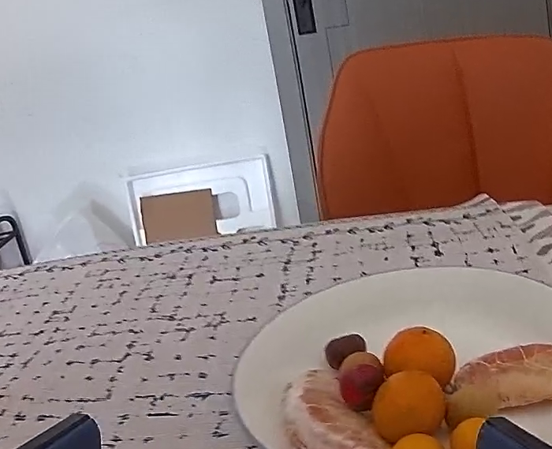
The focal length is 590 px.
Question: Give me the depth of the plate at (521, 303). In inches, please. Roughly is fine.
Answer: The camera is 14 inches from the plate at (521, 303).

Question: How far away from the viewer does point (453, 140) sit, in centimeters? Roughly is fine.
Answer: The depth is 84 centimeters.

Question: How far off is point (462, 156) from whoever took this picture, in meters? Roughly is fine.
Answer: That's 0.85 meters.

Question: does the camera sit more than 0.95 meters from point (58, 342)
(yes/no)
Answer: No.

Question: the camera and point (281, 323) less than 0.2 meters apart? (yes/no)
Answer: No.

